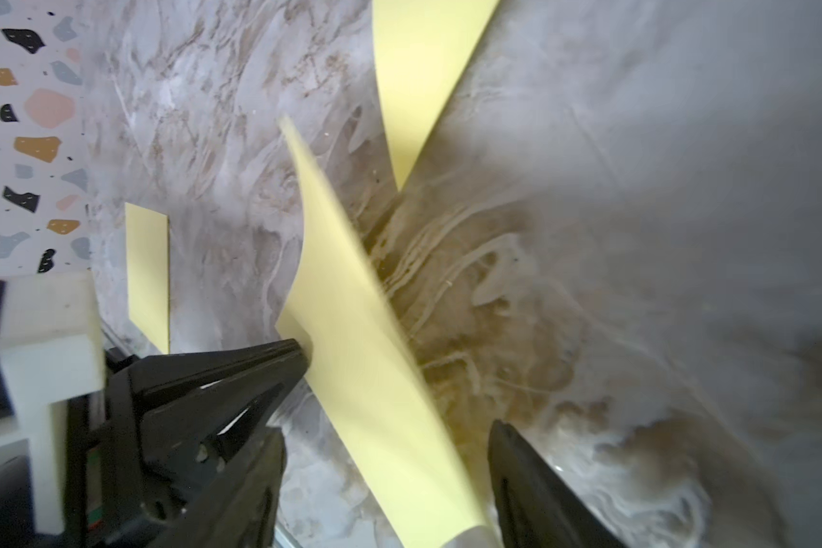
The gripper's vertical error to the folded yellow triangle at (426, 46), expressed in its own frame, is 10.0 centimetres up.
Seen from the camera, the folded yellow triangle at (426, 46) lies at a depth of 12.2 centimetres.
The paper at (356, 344) sits 7.5 centimetres from the gripper's fingertips.
